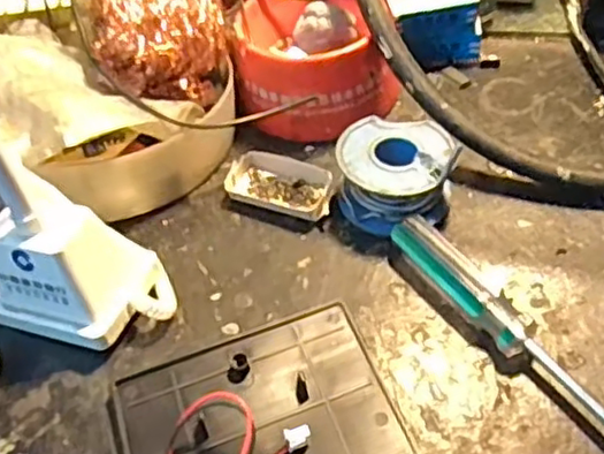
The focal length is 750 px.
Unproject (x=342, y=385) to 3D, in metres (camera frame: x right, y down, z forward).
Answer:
(0.016, 0.058, 0.282)

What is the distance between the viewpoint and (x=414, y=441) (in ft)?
0.870

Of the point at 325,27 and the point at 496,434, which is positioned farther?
the point at 325,27

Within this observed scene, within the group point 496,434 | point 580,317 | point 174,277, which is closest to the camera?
point 496,434

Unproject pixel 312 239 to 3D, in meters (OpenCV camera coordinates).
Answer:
(0.006, 0.005, 0.337)

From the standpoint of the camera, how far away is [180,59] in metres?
0.360

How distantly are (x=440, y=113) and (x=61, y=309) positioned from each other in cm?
18.5

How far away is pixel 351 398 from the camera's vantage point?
0.279 meters

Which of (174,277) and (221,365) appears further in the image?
(174,277)

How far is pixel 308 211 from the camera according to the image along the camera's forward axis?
340mm

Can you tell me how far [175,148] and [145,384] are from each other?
0.113 meters

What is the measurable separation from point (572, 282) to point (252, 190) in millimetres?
151

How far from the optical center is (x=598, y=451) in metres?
0.260

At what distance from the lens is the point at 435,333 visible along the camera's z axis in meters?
0.296

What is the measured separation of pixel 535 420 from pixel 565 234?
0.302ft

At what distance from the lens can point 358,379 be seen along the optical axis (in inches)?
11.12

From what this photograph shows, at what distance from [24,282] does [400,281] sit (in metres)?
0.150

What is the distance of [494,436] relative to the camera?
26.6 cm

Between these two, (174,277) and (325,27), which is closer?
(174,277)

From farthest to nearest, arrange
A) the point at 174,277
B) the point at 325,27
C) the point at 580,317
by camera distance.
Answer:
the point at 325,27 > the point at 174,277 > the point at 580,317

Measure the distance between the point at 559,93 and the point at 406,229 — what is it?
0.140 meters

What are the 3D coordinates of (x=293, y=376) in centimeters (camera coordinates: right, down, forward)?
(-0.2, 5.5, 28.6)

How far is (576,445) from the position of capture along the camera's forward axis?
262 mm
